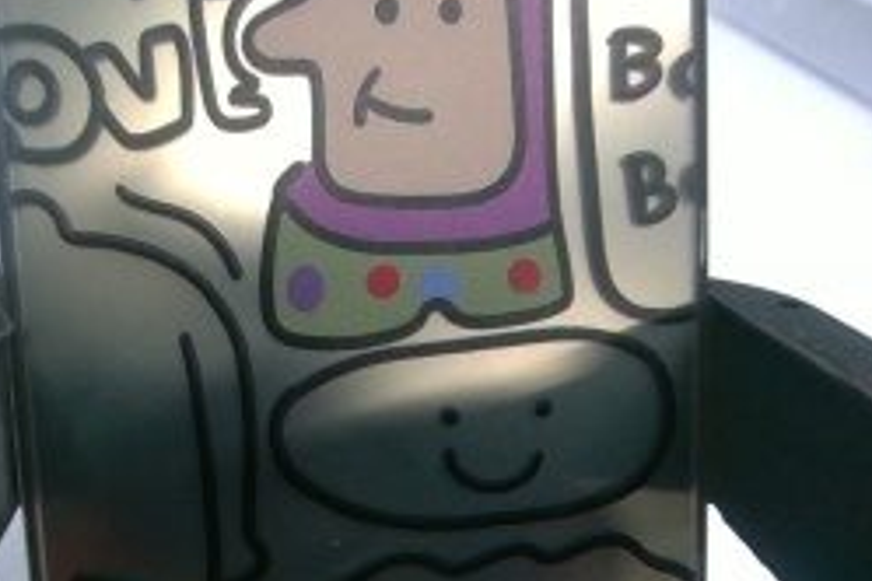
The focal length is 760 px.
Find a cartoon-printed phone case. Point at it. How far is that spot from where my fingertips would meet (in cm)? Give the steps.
Where the fingertips would meet: pixel (359, 331), depth ≈ 10.8 cm
Cartoon-printed phone case: pixel (348, 145), depth ≈ 7.8 cm
Ahead = object depth − fingertip depth = 7.8 − 10.8 = -3.0 cm
Right of the fingertips ≈ -0.2 cm
Down from the fingertips ≈ -1.8 cm
Straight-line distance = √(ahead² + right² + down²) = √((-3.0)² + (-0.2)² + (-1.8)²) = 3.5 cm
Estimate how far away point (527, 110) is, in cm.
8.0
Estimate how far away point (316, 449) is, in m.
0.080
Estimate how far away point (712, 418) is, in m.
0.086
